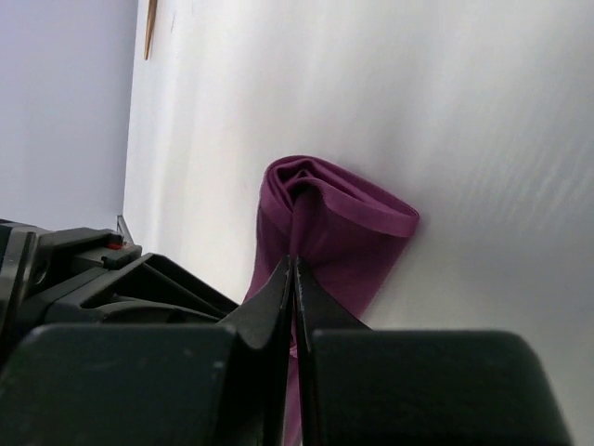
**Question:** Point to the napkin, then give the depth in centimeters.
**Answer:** (343, 224), 13.8 centimeters

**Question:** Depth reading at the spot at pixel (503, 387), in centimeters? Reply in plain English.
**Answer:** Depth: 3.0 centimeters.

